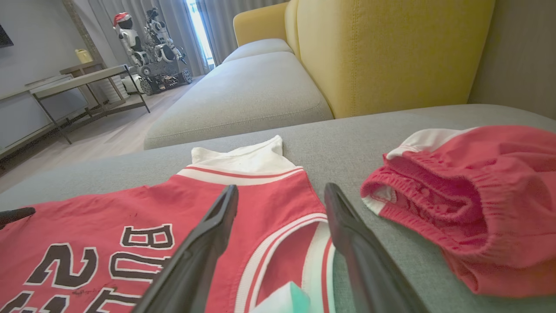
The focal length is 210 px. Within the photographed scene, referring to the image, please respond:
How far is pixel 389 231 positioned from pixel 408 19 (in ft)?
1.44

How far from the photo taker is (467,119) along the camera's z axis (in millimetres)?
317

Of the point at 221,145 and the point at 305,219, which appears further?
the point at 221,145

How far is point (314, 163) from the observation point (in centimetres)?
26.3

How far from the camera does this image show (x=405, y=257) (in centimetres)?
15.6

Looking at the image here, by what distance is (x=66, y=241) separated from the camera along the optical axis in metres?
0.22

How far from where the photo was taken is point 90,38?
2649 mm

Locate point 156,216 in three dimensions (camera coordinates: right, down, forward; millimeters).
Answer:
(-129, 46, 224)

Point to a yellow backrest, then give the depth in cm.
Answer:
[391, 52], 43.2 cm

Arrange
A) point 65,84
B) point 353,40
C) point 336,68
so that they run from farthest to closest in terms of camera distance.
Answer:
point 65,84 > point 336,68 > point 353,40

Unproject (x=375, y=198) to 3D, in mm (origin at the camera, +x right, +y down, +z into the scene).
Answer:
(88, 22, 194)

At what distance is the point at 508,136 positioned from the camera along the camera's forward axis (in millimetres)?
180

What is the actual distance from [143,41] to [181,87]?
92.3 cm

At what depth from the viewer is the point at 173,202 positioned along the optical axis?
0.24 meters

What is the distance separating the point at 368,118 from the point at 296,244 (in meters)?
0.28

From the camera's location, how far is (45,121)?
1.93 m

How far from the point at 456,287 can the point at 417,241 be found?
0.121ft

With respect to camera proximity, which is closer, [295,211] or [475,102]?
[295,211]
